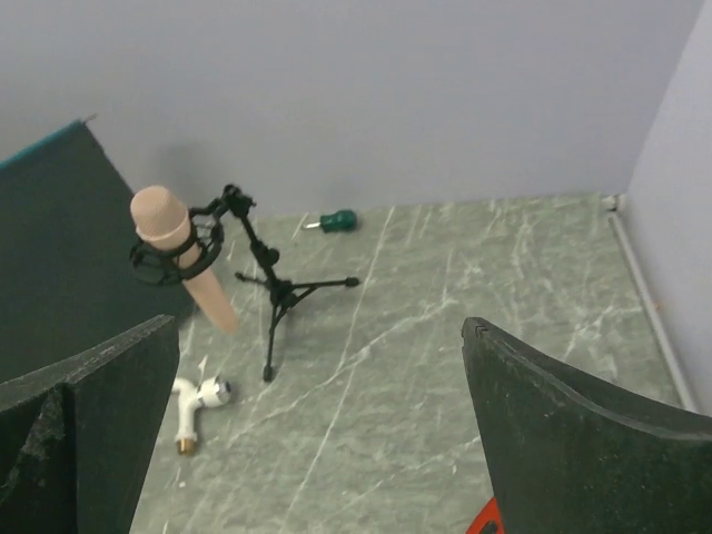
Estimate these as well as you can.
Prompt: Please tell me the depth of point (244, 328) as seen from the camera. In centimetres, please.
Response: 71.2 centimetres

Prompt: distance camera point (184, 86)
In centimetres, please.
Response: 66.2 centimetres

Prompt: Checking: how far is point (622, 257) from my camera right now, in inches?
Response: 27.6 inches

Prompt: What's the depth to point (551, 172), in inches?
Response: 29.7 inches

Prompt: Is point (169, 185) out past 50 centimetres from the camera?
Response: yes

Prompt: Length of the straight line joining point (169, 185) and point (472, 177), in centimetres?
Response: 50.3 centimetres

